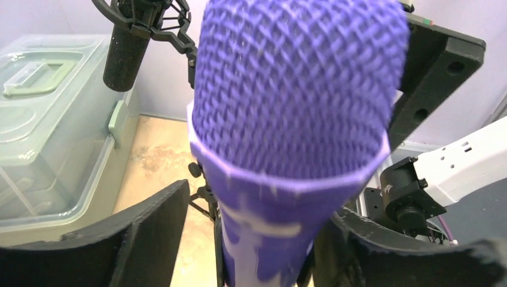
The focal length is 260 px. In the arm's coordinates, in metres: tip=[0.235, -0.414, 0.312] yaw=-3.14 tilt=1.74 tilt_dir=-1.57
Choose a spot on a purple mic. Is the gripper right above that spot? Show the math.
Purple mic: pixel (301, 58)
Going straight down, the gripper lands at: (244, 261)
Offset right in the image ≈ 0.013 m
Offset up in the image ≈ -0.054 m, ignoring height (the point only appears above the landing spot because of the viewpoint)
Image right, in the arm's axes = (cos(yaw), sin(yaw)) = (cos(-3.14), sin(-3.14)) = (-1.000, -0.002)
Image up, in the arm's axes = (-sin(yaw), cos(yaw)) = (0.002, -1.000)
Move = offset right × image right + offset up × image up = 0.013 × (-1.000, -0.002) + (-0.054) × (0.002, -1.000) = (-0.013, 0.054) m
Target = tip + move = (0.235, -0.414) + (-0.013, 0.054) = (0.222, -0.360) m
Length of the move = √((-0.013)² + 0.054²) = 0.056 m
Lined up (within 0.02 m)? 0.056 ≥ 0.02, so no
